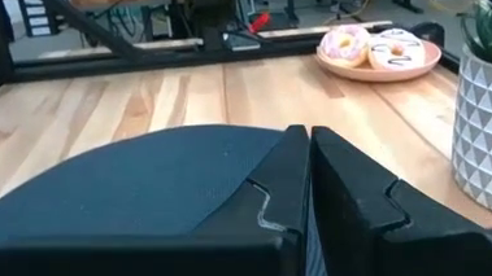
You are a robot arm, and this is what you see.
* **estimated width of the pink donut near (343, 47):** 8 centimeters
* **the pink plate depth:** 62 centimeters
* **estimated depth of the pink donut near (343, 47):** 68 centimeters
